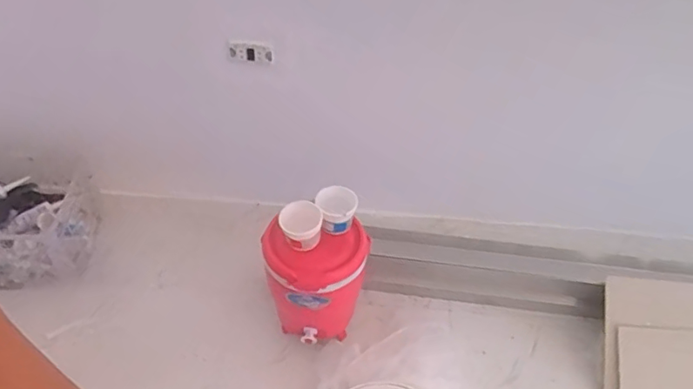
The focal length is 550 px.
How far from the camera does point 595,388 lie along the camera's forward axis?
132.8cm

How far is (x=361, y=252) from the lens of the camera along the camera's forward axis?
47.72 inches

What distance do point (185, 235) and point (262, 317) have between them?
13.91 inches

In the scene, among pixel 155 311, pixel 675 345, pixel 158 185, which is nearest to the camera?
pixel 675 345

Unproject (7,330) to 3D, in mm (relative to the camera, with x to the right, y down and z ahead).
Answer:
(-235, 94, 377)

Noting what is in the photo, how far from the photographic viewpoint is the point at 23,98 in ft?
5.057

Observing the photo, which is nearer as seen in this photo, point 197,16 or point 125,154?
point 197,16

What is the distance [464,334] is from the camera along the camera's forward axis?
4.672ft

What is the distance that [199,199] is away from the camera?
5.406 ft

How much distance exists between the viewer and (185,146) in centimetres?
160.8

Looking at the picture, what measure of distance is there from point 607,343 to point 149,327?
1145mm

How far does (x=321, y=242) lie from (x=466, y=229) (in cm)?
60.5

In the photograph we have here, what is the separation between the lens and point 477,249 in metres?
1.637

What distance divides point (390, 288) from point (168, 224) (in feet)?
2.202

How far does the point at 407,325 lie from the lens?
1.453m

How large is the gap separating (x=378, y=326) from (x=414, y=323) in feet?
0.317

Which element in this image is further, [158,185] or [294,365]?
[158,185]

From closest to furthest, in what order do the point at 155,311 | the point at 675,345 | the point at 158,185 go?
the point at 675,345 → the point at 155,311 → the point at 158,185

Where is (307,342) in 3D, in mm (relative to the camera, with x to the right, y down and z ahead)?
(-95, 362, 1343)

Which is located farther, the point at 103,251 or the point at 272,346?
the point at 103,251

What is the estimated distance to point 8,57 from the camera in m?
1.509

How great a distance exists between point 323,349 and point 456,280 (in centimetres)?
39.8

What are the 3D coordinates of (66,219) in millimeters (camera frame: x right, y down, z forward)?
(-742, 67, 1454)
